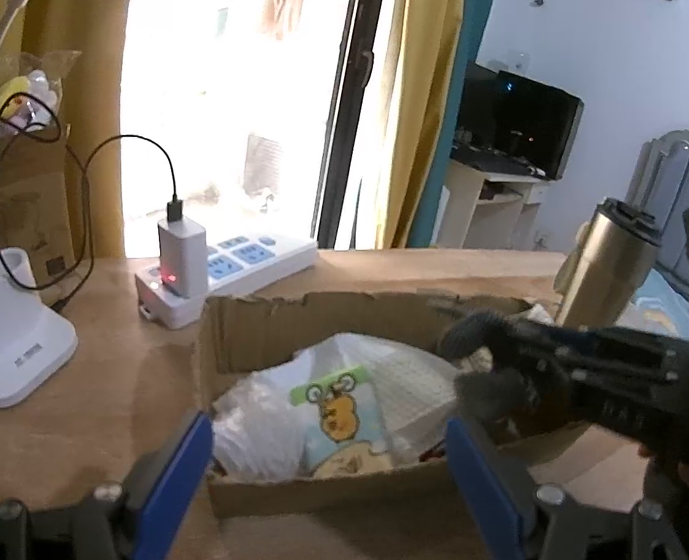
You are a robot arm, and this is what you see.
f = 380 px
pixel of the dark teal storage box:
Not in the image
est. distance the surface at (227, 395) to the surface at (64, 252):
277 mm
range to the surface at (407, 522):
188 mm
